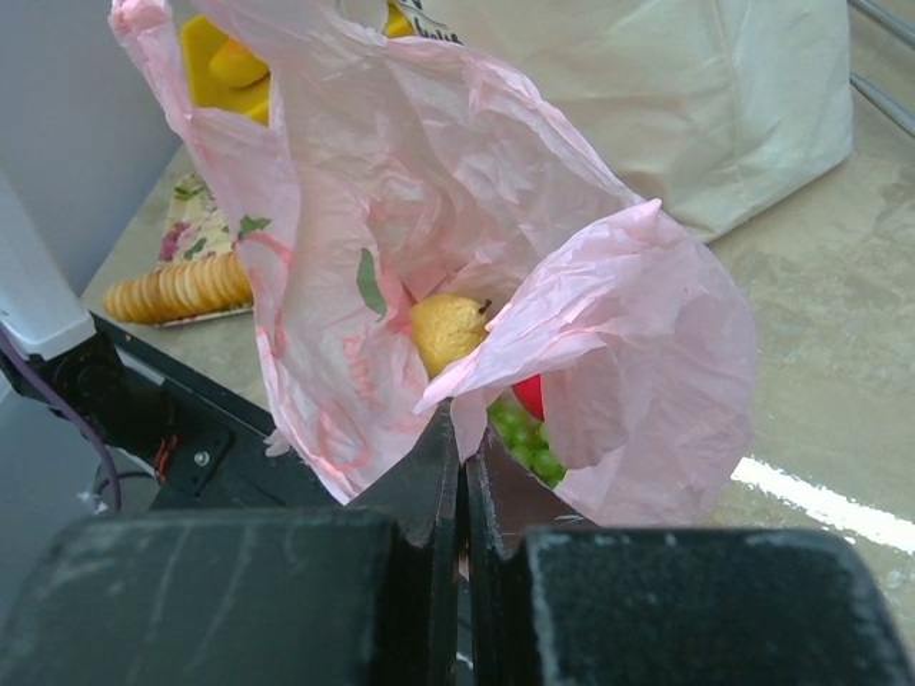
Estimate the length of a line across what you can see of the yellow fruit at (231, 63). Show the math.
Real span ~ 5.9 cm
Opposite edges: (218, 52), (254, 82)
Apparent span = sqrt((254 - 218)**2 + (82 - 52)**2) = 47 px
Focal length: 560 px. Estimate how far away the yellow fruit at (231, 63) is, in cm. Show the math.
Depth = focal length * real span / apparent span = 560 * 5.9 / 47 = 70.3 cm
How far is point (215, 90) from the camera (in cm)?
72.6
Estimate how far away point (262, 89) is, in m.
0.73
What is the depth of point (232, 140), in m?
0.30
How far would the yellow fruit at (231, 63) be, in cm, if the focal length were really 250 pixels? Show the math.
Depth = focal length * real span / apparent span = 250 * 5.9 / 47 = 31.4 cm
